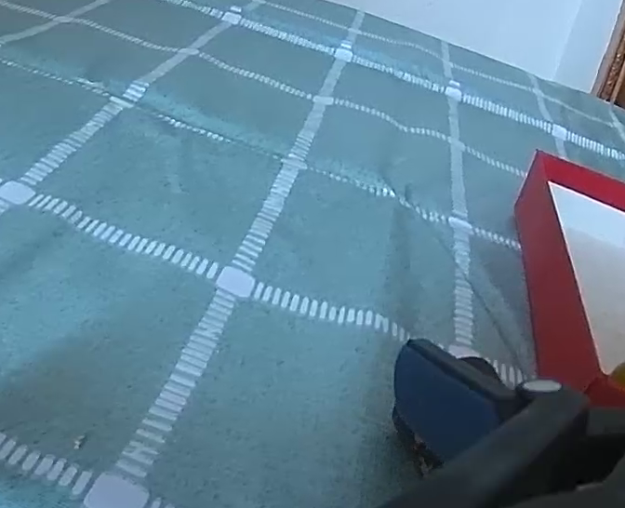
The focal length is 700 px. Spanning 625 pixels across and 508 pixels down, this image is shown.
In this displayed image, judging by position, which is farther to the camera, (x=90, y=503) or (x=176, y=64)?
(x=176, y=64)

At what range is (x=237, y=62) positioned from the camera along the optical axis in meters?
0.414

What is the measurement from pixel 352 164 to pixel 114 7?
8.69 inches

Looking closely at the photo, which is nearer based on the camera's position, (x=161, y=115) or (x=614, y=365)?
(x=614, y=365)

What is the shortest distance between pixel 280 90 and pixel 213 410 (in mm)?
250

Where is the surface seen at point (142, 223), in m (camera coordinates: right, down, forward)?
(-0.061, -0.011, 0.244)

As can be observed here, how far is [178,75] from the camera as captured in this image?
14.35 inches

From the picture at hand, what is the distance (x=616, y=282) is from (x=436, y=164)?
11.7cm

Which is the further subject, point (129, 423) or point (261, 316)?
point (261, 316)

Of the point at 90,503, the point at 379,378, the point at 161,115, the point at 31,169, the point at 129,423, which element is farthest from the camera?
the point at 161,115

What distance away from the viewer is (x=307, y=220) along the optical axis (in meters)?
0.282

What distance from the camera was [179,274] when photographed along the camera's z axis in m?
0.228

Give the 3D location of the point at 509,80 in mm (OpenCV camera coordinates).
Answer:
(180, -148, 590)

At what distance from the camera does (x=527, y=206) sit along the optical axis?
12.84 inches

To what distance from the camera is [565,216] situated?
1.129 feet

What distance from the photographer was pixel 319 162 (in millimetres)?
330

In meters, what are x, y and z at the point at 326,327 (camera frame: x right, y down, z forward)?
(0.005, 0.024, 0.230)

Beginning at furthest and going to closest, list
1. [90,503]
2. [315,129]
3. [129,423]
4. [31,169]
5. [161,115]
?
[315,129]
[161,115]
[31,169]
[129,423]
[90,503]

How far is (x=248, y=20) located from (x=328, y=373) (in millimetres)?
357

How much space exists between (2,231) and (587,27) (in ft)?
2.748

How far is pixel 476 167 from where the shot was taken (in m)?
0.388

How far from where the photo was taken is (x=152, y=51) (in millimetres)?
384

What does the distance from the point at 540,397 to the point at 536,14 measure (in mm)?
865
